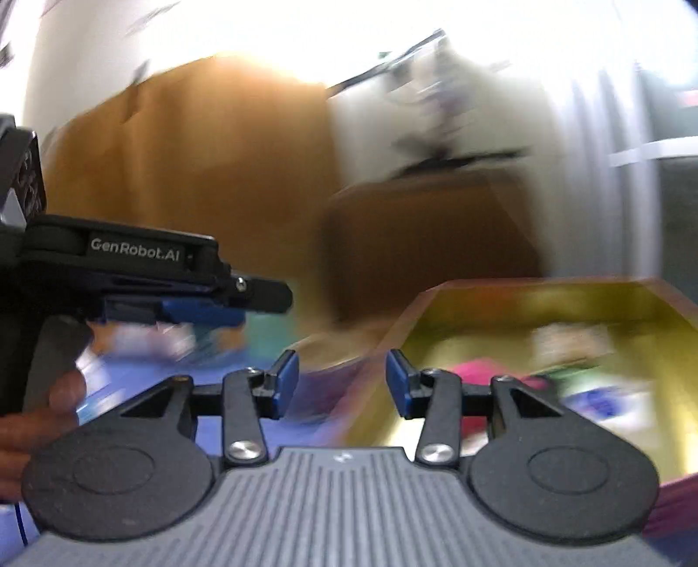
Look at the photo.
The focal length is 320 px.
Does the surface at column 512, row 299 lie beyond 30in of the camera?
Nope.
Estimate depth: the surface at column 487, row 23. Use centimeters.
About 41.7cm.
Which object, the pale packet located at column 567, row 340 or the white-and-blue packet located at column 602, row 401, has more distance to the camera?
The pale packet.
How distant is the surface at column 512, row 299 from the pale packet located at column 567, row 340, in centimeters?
About 10.2cm.
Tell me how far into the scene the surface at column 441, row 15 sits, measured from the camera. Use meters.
About 0.423m.
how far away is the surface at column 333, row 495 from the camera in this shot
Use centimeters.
About 4.6cm.
